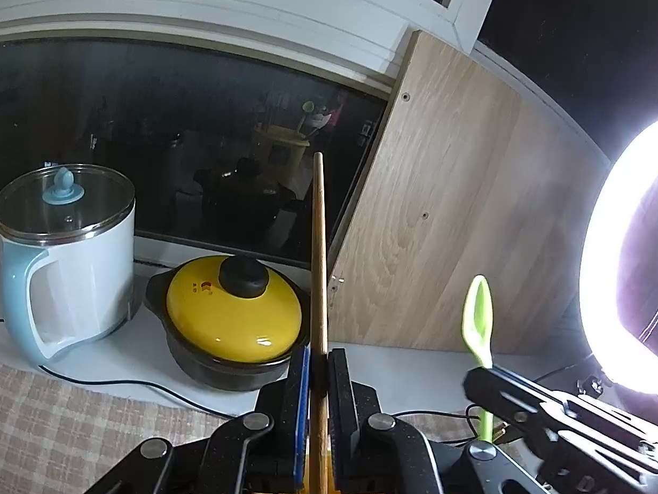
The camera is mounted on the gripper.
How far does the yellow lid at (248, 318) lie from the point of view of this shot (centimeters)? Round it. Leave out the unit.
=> 30
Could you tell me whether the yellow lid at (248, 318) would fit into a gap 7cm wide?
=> No
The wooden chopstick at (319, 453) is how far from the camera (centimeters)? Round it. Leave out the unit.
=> 11
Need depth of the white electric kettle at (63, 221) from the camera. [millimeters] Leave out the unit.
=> 228
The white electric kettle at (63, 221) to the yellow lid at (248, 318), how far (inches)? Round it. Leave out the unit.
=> 8
